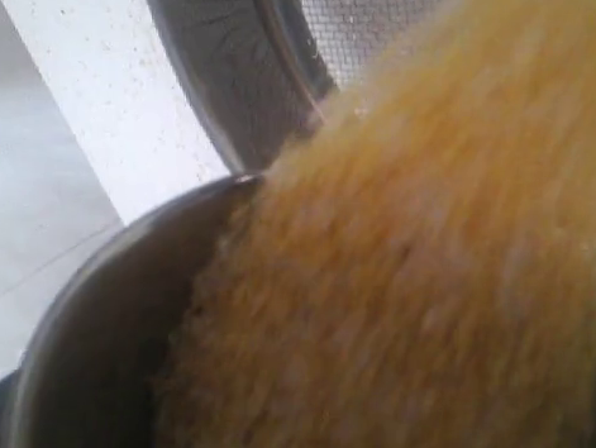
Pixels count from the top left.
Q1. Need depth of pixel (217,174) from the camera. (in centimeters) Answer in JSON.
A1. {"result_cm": 32.7}

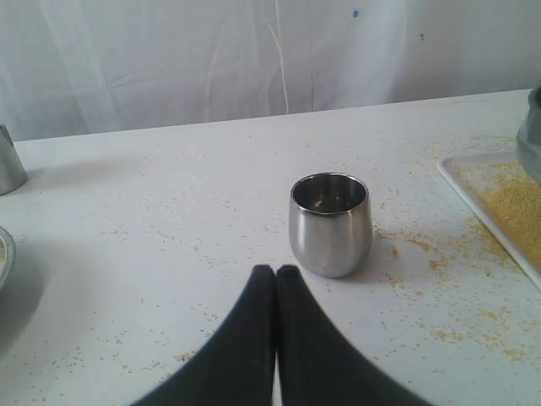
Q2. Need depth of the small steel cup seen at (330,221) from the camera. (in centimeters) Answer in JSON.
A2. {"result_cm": 33.2}

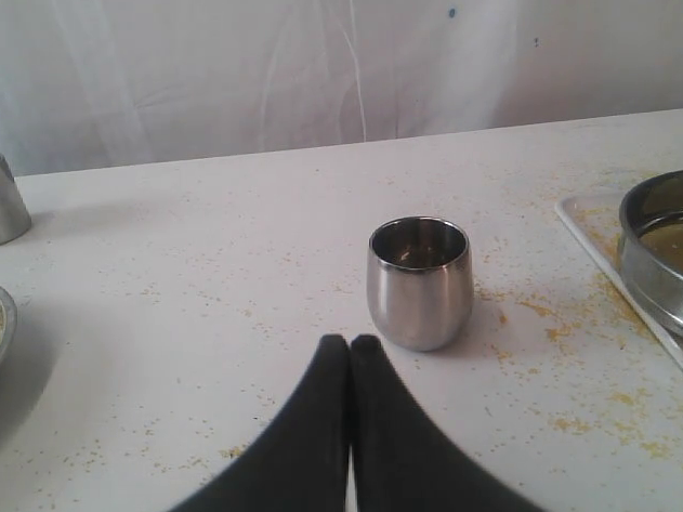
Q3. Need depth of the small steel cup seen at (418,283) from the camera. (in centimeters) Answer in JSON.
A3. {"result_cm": 33.5}

